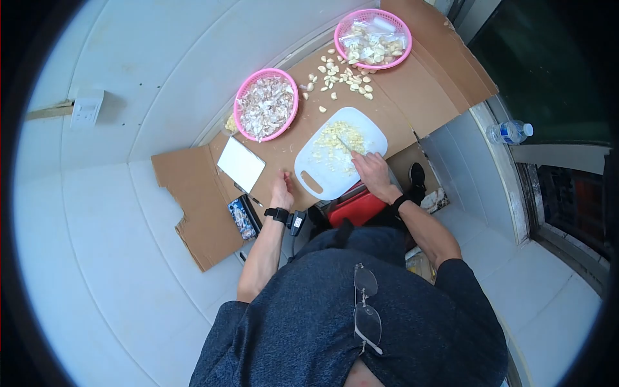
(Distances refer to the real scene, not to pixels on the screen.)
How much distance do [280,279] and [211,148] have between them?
2.208ft

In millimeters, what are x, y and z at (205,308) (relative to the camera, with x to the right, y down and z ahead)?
(-349, 347, 489)

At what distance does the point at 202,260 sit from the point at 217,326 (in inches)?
15.24

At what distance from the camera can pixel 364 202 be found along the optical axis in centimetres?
95.7

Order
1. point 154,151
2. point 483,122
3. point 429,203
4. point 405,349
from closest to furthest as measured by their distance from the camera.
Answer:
point 405,349, point 483,122, point 154,151, point 429,203

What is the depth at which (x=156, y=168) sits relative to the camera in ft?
1.79

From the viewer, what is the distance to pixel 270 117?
587 millimetres

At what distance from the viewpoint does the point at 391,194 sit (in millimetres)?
532

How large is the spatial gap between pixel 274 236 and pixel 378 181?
1.052 ft

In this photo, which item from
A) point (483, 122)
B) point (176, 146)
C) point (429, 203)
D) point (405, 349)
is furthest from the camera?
point (429, 203)

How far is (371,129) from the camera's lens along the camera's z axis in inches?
23.17

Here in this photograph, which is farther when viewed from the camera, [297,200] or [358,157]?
[297,200]

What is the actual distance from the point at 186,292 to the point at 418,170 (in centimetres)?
147.7

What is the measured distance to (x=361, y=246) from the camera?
469 millimetres

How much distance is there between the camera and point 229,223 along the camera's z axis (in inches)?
28.74

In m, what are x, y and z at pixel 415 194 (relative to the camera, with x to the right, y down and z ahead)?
(0.695, -0.037, 1.257)

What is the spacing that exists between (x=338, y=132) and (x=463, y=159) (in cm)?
61.9

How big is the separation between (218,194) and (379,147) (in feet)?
2.06

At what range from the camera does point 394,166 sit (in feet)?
4.47

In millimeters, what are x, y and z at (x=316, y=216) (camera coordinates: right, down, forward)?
(2, 124, 1457)

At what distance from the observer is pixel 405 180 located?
1339 mm

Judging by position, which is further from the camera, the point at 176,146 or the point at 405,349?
the point at 176,146

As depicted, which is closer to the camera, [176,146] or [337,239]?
[337,239]
